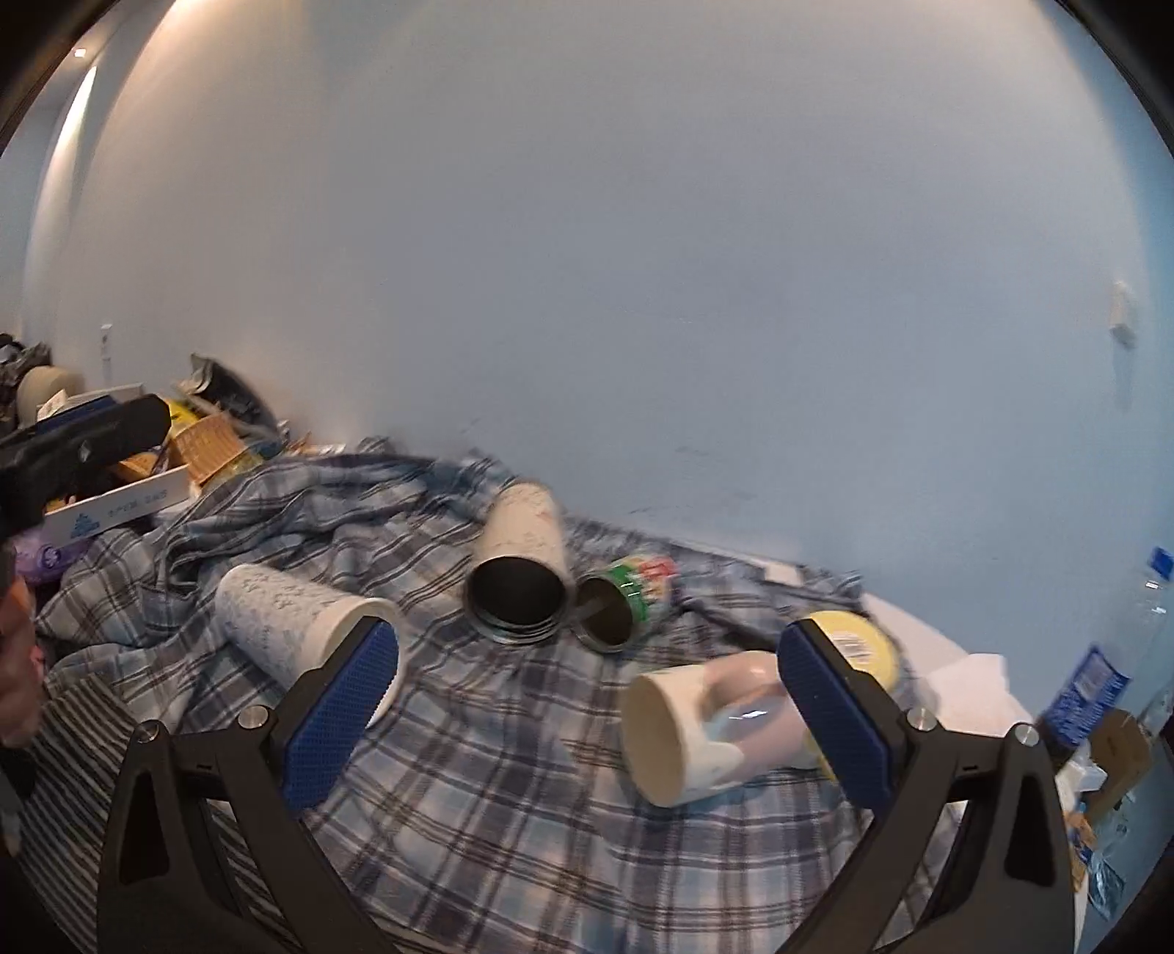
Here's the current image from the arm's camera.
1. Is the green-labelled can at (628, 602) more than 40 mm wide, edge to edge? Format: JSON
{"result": true}
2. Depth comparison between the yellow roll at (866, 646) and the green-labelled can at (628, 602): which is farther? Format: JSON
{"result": "green-labelled can"}
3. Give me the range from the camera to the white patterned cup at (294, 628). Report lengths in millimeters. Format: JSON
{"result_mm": 210}
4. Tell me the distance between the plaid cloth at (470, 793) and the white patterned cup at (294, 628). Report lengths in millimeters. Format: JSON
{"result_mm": 140}
